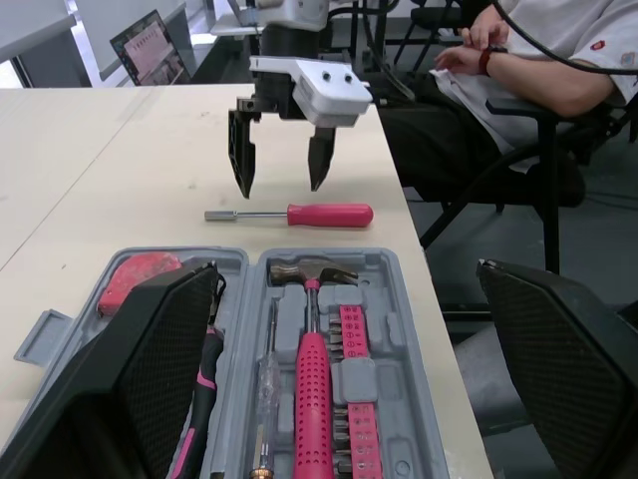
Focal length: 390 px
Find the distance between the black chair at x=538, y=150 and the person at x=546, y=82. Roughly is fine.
Around 17 cm.
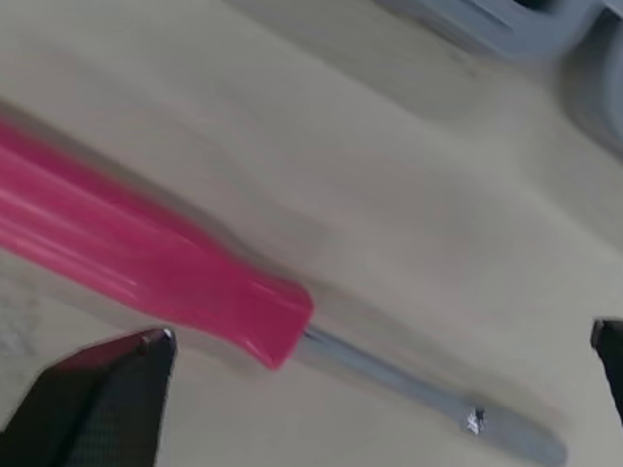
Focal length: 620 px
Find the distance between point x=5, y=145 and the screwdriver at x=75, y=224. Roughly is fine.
Around 2 cm.
